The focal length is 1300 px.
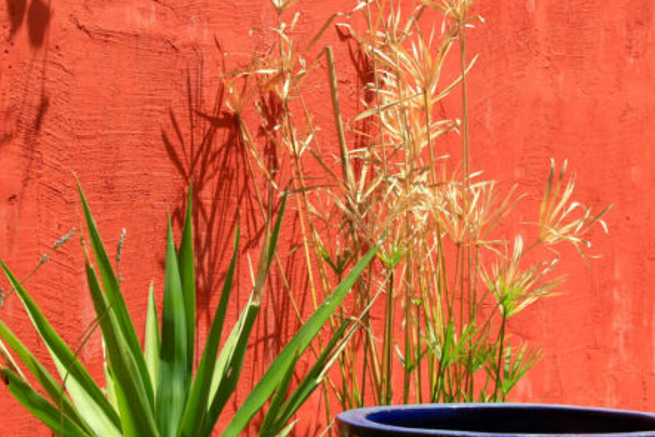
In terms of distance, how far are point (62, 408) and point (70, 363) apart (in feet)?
0.35

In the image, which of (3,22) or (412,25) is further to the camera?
(412,25)

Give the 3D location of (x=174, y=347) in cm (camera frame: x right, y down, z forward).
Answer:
(-28, 24, 241)

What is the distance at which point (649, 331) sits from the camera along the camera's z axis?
432 centimetres

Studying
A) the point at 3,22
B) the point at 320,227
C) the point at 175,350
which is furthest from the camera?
the point at 320,227

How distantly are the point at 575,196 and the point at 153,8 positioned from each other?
1609mm

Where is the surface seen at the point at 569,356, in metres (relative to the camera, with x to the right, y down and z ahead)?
(0.75, 0.43, 4.05)

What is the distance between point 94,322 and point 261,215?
2.37ft

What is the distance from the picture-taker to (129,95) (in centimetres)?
306

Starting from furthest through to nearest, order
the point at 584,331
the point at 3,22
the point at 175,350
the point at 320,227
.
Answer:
the point at 584,331 > the point at 320,227 > the point at 3,22 > the point at 175,350

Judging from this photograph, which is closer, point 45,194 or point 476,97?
point 45,194

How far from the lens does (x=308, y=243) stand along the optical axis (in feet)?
11.0

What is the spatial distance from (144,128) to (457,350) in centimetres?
91

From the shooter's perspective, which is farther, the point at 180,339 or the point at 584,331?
the point at 584,331

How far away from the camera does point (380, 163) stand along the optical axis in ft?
11.0

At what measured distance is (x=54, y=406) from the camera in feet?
7.68

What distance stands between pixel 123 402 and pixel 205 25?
1.19 m

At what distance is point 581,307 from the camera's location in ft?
13.4

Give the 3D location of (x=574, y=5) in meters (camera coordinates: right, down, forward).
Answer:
(0.79, -0.68, 4.10)

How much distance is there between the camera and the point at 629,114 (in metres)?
4.28

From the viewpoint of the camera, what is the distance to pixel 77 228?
2941 mm

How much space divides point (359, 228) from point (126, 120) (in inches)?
24.0

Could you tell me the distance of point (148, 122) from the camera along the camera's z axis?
3093 millimetres
